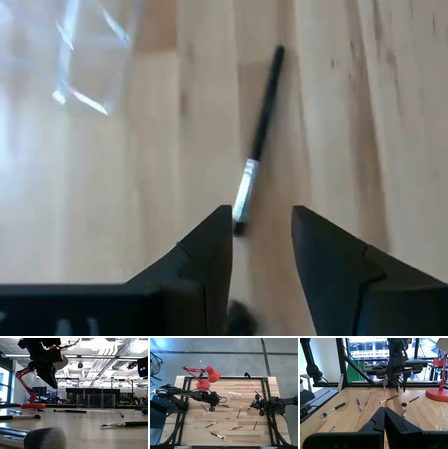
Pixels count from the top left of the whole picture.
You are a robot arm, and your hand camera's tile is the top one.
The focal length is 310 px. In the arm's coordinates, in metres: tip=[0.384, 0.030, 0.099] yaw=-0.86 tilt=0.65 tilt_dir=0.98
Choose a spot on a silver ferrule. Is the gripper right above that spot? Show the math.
Silver ferrule: at (245, 186)
Spot straight below the gripper: (283, 237)
Offset right in the image ≈ -0.024 m
Offset up in the image ≈ 0.034 m
Image right, in the arm's axes = (cos(yaw), sin(yaw)) = (cos(-0.86), sin(-0.86)) = (0.652, -0.758)
Image up, in the arm's axes = (-sin(yaw), cos(yaw)) = (0.758, 0.652)
Move = offset right * image right + offset up * image up = -0.024 * (0.652, -0.758) + 0.034 * (0.758, 0.652) = (0.010, 0.040) m
Goal = tip + move = (0.384, 0.030) + (0.010, 0.040) = (0.394, 0.070) m
Distance to move = sqrt(0.010^2 + 0.040^2) = 0.041 m
Lined up (within 0.02 m)? 0.041 >= 0.02, so no
